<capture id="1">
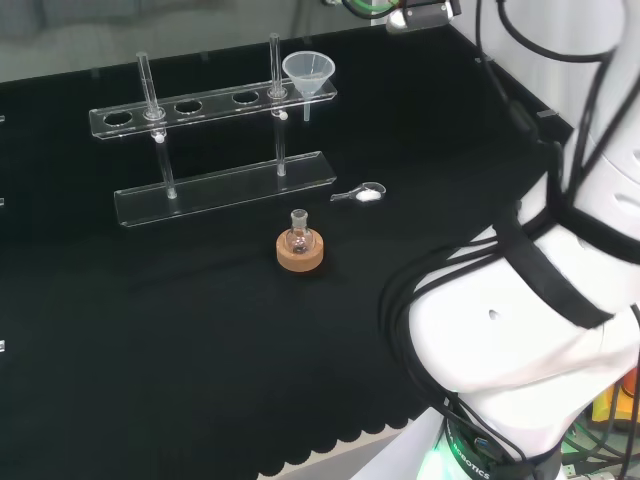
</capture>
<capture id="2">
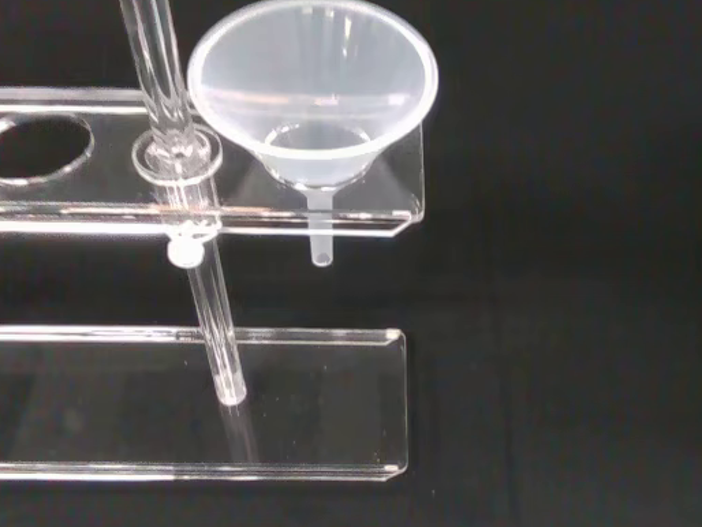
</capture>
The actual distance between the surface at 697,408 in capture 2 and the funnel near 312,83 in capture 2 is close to 0.29m.
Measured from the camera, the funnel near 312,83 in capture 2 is 0.34m away.
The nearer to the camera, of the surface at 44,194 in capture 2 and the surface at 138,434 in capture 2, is the surface at 44,194 in capture 2.
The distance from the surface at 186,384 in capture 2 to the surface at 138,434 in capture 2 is 0.04m.
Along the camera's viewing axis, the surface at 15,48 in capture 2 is 0.72m out.
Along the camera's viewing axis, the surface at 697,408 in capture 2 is 0.47m out.
